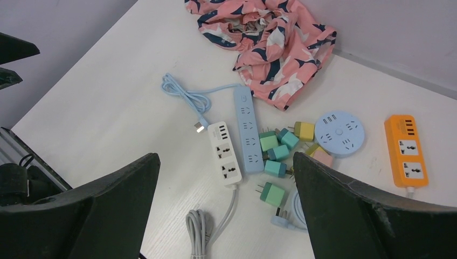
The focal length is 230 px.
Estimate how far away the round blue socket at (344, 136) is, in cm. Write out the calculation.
True size ~ 10.5 cm
Edge pixels: (321, 117), (358, 148)
Size in pixels = sqrt((358 - 321)**2 + (148 - 117)**2) = 48 px
Depth = focal length * true size / size in pixels = 230 * 10.5 / 48 = 50.3 cm
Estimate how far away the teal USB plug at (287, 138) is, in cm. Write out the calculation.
True size ~ 6.4 cm
Edge pixels: (275, 129), (296, 145)
Size in pixels = sqrt((296 - 275)**2 + (145 - 129)**2) = 26 px
Depth = focal length * true size / size in pixels = 230 * 6.4 / 26 = 56.6 cm
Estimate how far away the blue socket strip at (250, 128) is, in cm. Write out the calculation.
True size ~ 4.5 cm
Edge pixels: (239, 130), (257, 128)
Size in pixels = sqrt((257 - 239)**2 + (130 - 128)**2) = 18 px
Depth = focal length * true size / size in pixels = 230 * 4.5 / 18 = 57.5 cm
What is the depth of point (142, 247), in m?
0.531
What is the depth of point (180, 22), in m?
0.791
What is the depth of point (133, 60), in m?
0.760
